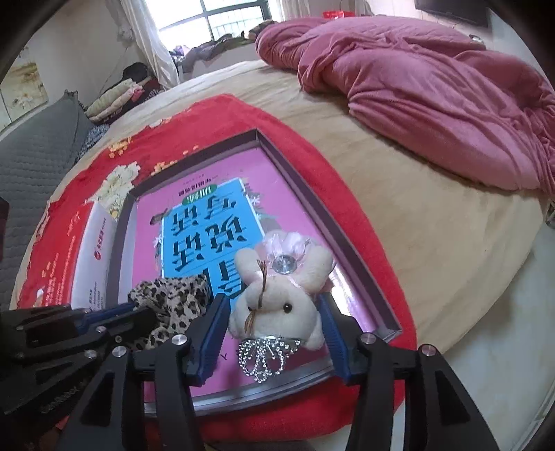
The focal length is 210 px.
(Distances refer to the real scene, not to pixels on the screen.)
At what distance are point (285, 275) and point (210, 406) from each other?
0.354 feet

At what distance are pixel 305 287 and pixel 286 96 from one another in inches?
21.39

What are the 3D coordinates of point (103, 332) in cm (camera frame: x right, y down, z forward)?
(-9.8, 5.1, 8.3)

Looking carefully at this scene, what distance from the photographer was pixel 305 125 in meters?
0.338

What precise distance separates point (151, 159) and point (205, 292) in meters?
0.389

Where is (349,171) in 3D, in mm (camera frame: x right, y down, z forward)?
(90, -85, 237)

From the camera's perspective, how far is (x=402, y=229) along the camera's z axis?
0.182m

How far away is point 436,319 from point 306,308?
131 millimetres

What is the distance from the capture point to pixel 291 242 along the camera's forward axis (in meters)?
0.148

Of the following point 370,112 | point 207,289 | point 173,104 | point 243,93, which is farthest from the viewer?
point 173,104

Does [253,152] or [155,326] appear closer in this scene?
[155,326]

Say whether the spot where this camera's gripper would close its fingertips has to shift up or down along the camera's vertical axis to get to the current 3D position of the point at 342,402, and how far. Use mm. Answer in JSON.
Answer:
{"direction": "down", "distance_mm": 78}

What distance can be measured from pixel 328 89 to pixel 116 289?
0.566 metres

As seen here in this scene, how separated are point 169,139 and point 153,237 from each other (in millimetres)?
326

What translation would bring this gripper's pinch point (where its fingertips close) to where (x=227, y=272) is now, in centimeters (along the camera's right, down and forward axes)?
(-4.4, -1.0, 5.6)

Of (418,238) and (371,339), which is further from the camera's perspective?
(418,238)

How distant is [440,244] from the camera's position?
0.541ft

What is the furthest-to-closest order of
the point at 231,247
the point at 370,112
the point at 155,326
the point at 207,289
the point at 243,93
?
the point at 243,93 > the point at 370,112 > the point at 231,247 > the point at 207,289 > the point at 155,326

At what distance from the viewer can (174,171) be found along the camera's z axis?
0.284m

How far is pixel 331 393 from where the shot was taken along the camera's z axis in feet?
0.388

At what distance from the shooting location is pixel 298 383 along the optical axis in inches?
4.28

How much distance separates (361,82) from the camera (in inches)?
10.03

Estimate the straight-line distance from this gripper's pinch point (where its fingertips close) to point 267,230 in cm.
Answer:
8.8

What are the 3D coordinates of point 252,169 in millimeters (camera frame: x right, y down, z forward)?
(-31, -95, 266)

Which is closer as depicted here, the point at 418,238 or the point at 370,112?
the point at 418,238

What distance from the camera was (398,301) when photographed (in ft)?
0.464

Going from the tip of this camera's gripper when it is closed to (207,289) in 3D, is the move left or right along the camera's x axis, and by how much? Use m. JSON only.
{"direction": "left", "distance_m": 0.056}
